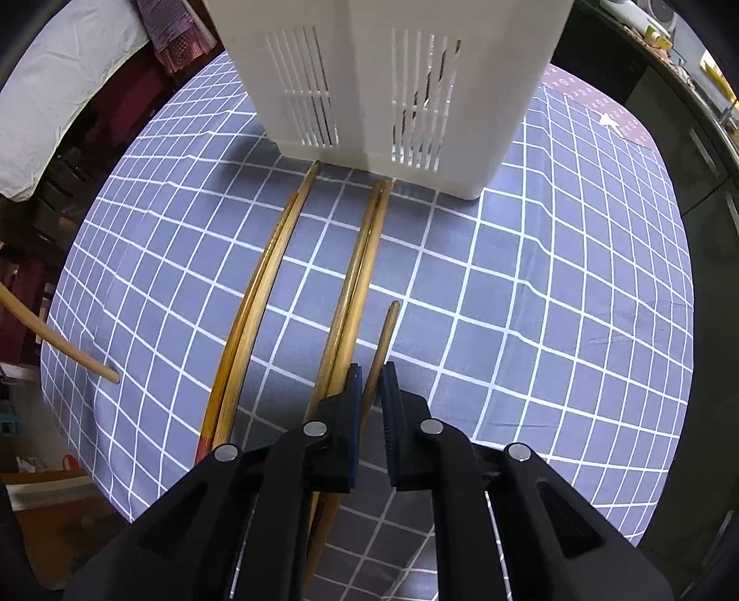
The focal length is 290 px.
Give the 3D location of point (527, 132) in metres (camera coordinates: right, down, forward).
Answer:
(0.122, -0.131, 0.162)

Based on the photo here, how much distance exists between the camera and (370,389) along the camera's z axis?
0.422ft

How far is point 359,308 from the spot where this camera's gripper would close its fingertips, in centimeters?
3.6

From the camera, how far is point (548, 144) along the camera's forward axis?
0.160m

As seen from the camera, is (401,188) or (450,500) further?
(401,188)

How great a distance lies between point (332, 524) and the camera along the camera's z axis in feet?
0.370

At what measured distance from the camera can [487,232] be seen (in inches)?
5.68

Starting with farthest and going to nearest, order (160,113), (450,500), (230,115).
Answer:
1. (160,113)
2. (230,115)
3. (450,500)

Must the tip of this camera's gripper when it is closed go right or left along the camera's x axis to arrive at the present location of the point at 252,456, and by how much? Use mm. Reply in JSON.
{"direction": "left", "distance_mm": 34}

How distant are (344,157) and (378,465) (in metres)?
0.165

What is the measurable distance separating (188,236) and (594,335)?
0.261 m

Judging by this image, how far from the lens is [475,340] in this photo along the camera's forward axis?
132 millimetres

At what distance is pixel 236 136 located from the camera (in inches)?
7.02

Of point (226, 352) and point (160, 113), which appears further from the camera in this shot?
point (160, 113)

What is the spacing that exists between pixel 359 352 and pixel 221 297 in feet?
0.272

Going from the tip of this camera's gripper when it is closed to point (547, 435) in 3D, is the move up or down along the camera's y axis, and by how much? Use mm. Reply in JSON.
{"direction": "down", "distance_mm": 32}

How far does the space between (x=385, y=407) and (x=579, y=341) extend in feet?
0.389

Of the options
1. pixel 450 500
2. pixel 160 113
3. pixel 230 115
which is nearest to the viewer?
pixel 450 500

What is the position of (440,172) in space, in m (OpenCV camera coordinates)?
(0.038, -0.069, 0.134)

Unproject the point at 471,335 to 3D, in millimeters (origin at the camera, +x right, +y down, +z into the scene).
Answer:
(51, 15, 132)

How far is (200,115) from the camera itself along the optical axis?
0.639 ft

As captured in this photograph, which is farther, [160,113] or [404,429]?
[160,113]

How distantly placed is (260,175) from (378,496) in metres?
0.199

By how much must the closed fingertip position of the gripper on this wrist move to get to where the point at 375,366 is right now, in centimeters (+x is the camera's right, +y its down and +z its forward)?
(0.3, -0.8, 0.2)

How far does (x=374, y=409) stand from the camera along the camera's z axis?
5.01 inches

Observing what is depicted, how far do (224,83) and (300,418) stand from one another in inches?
12.96

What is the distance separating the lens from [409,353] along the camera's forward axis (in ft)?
0.434
